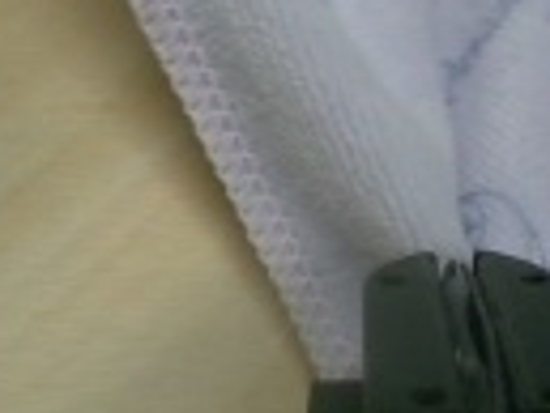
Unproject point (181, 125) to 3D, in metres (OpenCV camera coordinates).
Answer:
(-0.013, -0.012, 0.140)

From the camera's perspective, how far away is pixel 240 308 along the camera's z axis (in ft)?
0.379

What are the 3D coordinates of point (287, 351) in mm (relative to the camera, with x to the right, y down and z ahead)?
(2, 18, 115)

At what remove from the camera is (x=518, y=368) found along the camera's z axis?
0.260 feet

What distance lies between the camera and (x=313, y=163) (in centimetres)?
11.3

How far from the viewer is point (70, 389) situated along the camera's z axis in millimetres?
122

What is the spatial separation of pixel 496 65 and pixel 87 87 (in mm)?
60

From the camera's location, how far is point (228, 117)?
4.58 inches

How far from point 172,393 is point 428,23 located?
0.207 ft

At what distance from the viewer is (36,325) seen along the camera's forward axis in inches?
4.89

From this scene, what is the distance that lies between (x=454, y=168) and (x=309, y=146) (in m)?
0.021

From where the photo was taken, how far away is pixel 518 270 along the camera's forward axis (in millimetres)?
97

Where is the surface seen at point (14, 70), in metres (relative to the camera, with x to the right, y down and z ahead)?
(-0.037, -0.019, 0.140)

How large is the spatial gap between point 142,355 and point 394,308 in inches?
1.79

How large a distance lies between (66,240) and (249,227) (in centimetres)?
3.0

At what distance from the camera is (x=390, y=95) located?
0.390 feet

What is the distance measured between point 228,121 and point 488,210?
0.119 ft

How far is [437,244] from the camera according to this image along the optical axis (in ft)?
0.359
